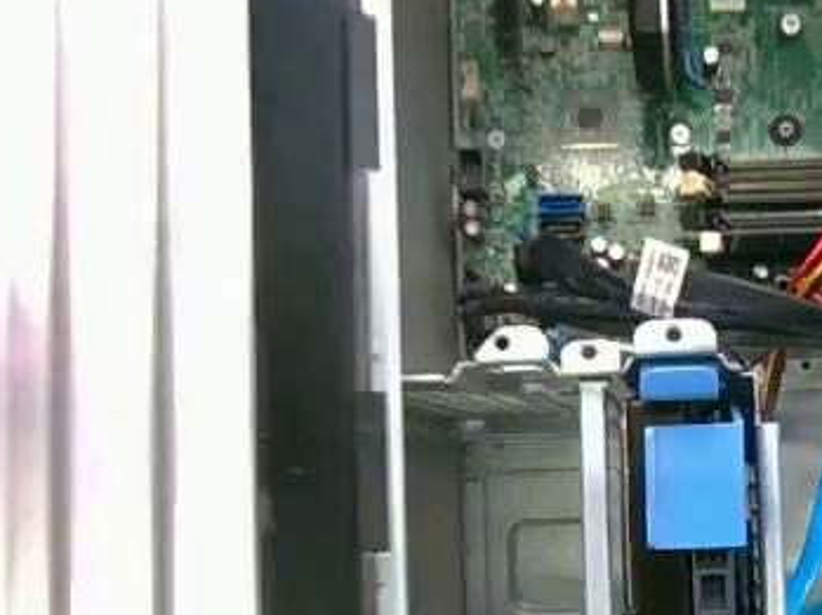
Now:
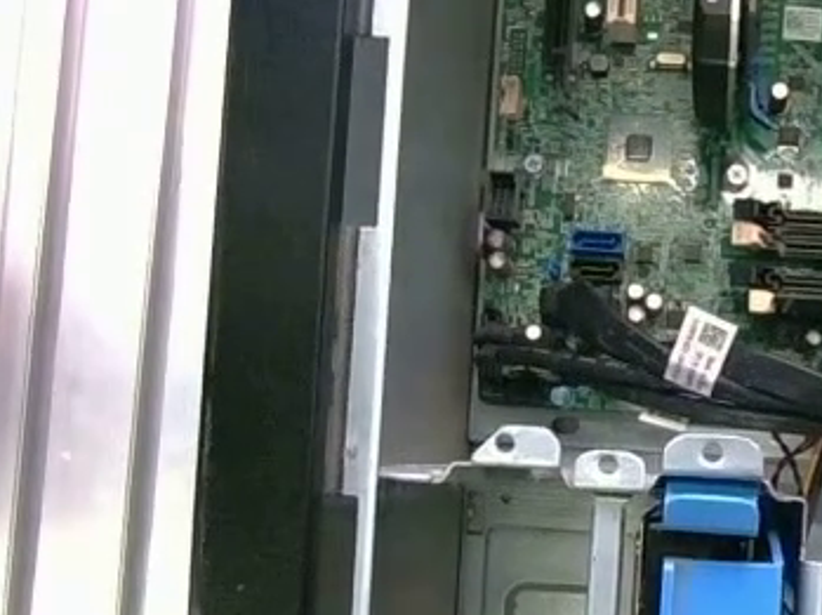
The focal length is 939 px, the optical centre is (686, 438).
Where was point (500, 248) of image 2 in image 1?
[474, 217]
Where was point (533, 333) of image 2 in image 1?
[510, 288]
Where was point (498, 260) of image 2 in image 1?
[472, 228]
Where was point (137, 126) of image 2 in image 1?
[128, 138]
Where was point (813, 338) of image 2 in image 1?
[760, 271]
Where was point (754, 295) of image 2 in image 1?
[704, 237]
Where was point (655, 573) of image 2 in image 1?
[639, 442]
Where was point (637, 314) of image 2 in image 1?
[602, 263]
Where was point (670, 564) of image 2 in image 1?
[650, 431]
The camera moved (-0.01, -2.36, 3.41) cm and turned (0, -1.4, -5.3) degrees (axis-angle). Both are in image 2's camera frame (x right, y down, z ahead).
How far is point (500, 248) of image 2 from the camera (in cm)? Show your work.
Same point in image 1: (474, 217)
Lens distortion: small
With the camera's turn undone = (474, 217) rotated by (0, 1.4, 5.3) degrees = (519, 201)
Disparity in y = 201 − 248 = -47 px
Pixels from centre = 201 − 438 = -237 px
Depth = (focal length × move down − pixels from centre × move ahead) ÷ disparity = (939 × (-2.36) − (-237) × 3.41) ÷ (-47) = (-2216.04 − (-808.17)) ÷ (-47) = -1407.87 ÷ (-47) = 30.0 cm
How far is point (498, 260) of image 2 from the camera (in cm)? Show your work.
Same point in image 1: (472, 228)
Lens distortion: small
With the camera's turn undone = (472, 228) rotated by (0, 1.4, 5.3) degrees = (516, 211)
Disparity in y = 211 − 260 = -49 px
Pixels from centre = 211 − 438 = -227 px
Depth = (focal length × move down − pixels from centre × move ahead) ÷ disparity = (939 × (-2.36) − (-227) × 3.41) ÷ (-49) = (-2216.04 − (-774.07)) ÷ (-49) = -1441.97 ÷ (-49) = 29.4 cm
